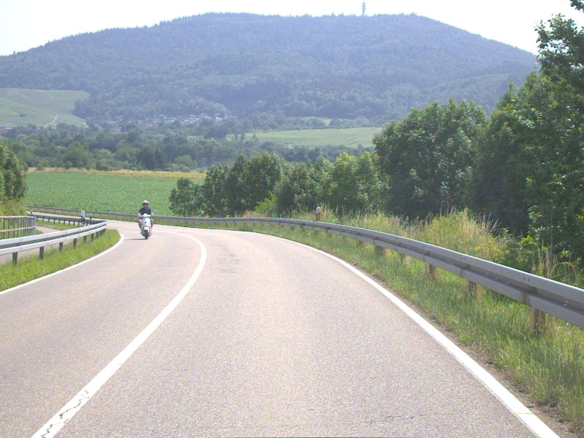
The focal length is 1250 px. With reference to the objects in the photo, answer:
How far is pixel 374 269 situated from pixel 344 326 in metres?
11.0

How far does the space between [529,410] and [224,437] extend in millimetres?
2222

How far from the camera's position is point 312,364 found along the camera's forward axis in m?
11.2

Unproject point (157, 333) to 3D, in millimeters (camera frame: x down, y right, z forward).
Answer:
(1266, -1503, 13962)

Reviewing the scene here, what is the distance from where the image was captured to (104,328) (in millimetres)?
14591

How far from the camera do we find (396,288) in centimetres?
2012

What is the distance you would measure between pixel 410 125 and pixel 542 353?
3821cm

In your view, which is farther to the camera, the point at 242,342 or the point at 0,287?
the point at 0,287

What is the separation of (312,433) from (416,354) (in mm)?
3931

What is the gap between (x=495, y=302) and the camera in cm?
1548

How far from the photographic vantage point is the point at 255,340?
1304cm

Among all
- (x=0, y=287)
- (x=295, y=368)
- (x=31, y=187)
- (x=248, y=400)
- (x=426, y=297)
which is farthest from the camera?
(x=31, y=187)

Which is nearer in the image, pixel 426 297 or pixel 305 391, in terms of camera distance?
pixel 305 391

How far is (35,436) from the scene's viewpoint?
25.9 ft

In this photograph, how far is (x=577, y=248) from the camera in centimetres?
1887

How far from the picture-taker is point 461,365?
10925mm

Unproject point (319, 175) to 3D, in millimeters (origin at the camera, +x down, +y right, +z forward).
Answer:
(-2723, 1730, 78746)

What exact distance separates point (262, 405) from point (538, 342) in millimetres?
3613

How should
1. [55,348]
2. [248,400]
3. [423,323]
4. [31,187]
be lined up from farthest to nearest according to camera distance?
[31,187] → [423,323] → [55,348] → [248,400]

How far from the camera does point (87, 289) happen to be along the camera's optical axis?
21.0m

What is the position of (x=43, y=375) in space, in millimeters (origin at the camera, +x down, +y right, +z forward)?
(1326, -2110, 10671)

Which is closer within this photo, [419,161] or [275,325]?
[275,325]

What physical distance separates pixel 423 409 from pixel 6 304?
10.8 meters
